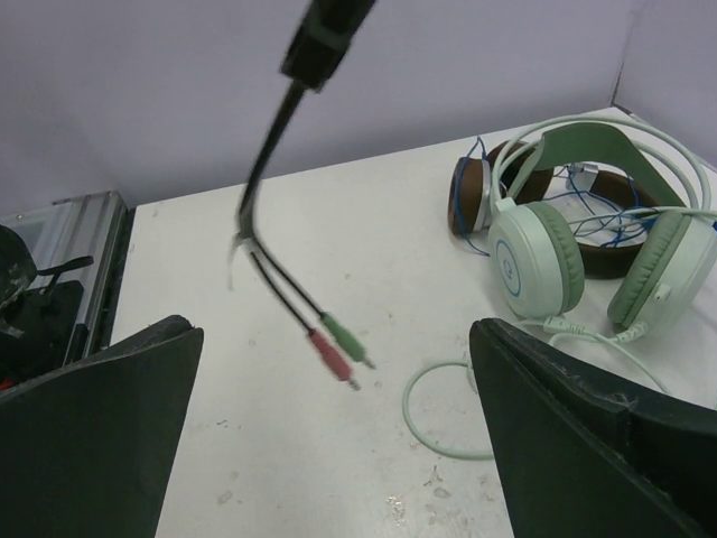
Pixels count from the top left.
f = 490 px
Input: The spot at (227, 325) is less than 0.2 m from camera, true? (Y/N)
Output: N
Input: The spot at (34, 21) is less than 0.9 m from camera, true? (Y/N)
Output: Y
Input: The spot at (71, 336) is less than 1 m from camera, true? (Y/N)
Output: Y
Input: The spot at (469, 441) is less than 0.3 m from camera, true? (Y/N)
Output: N
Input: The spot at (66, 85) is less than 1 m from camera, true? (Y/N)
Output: Y
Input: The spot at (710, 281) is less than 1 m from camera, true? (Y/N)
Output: Y
